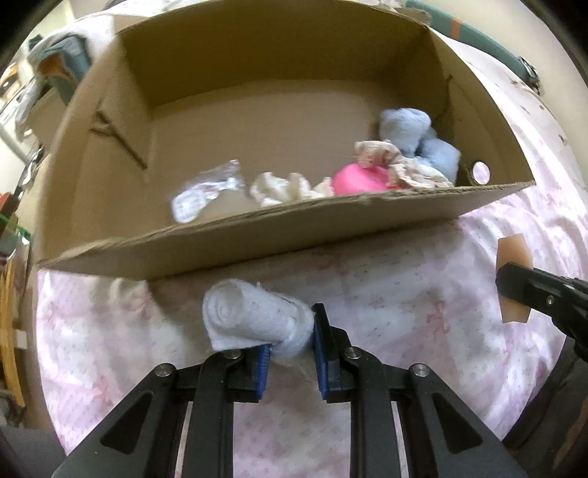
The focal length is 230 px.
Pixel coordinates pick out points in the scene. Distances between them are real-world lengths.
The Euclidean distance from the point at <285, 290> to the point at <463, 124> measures 20.6 centimeters.
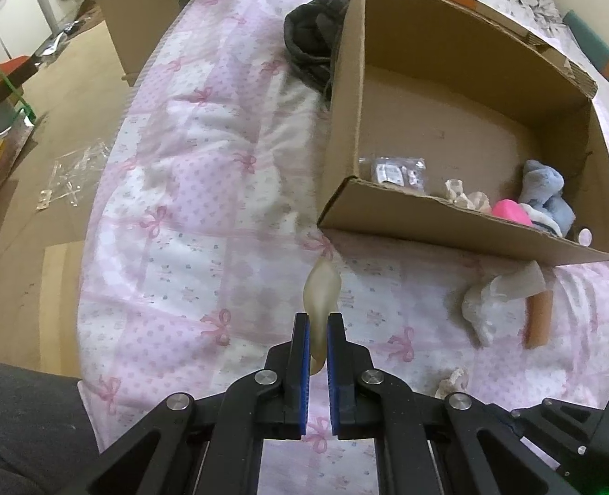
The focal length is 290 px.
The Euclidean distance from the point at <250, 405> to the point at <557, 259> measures 26.2 centimeters.
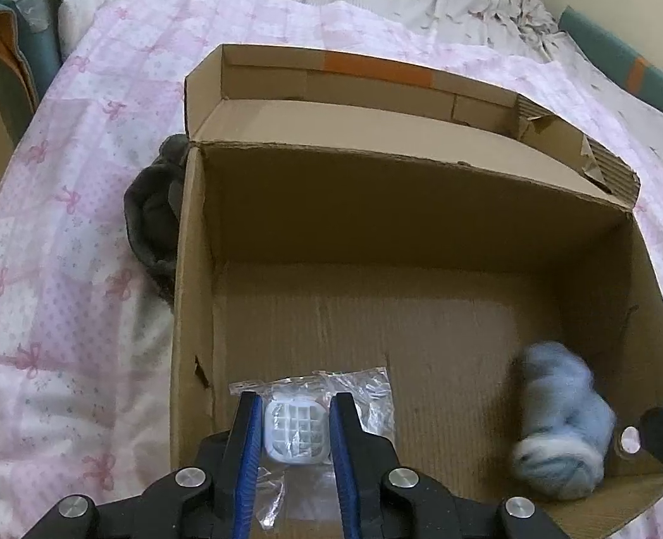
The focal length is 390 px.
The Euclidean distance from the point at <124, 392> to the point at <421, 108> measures 33.3 centimeters.
